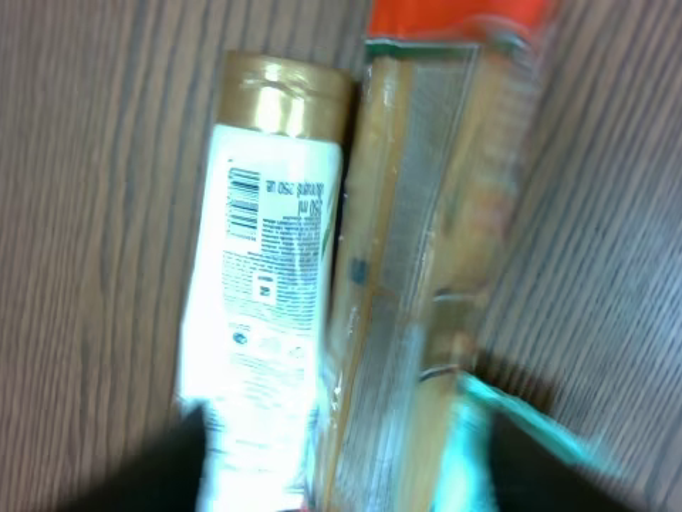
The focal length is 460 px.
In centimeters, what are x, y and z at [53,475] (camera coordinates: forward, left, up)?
(26.1, 16.3, -12.5)

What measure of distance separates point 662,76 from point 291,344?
0.583 ft

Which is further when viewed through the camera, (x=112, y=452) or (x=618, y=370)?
(x=112, y=452)

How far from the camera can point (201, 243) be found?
0.570 ft

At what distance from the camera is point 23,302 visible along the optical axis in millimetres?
239

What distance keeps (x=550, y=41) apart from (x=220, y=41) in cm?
13.6

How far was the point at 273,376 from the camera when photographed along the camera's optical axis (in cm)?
17.5

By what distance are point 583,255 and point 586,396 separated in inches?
2.59

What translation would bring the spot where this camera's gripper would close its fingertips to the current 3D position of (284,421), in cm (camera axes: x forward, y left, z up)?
(8.5, 2.3, -3.0)

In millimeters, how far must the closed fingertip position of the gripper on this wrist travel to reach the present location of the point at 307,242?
82

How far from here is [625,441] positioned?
0.688ft

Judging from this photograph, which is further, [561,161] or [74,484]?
[74,484]

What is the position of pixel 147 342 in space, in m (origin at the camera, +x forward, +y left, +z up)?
(0.234, 0.098, -0.044)

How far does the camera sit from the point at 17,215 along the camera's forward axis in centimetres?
22.8

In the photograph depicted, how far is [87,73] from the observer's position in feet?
0.681

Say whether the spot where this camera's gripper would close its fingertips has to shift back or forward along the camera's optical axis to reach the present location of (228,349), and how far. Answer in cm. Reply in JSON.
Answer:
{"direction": "forward", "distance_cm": 7.8}

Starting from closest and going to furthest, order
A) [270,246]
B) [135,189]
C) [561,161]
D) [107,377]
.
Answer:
[270,246] < [561,161] < [135,189] < [107,377]

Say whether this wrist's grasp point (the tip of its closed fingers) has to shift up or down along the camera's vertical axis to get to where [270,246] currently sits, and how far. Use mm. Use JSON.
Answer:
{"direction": "up", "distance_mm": 38}

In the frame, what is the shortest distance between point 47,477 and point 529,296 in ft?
0.915

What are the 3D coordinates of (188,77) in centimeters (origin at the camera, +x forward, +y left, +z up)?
(20.2, 6.7, 7.8)

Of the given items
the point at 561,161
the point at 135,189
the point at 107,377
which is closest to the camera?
the point at 561,161

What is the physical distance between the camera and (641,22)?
0.571 feet

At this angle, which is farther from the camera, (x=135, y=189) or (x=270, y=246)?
(x=135, y=189)

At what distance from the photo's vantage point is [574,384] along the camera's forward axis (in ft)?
0.683

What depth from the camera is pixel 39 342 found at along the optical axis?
24.3 cm

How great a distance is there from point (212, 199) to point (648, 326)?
0.624 feet

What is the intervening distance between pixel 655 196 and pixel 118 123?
0.236 m
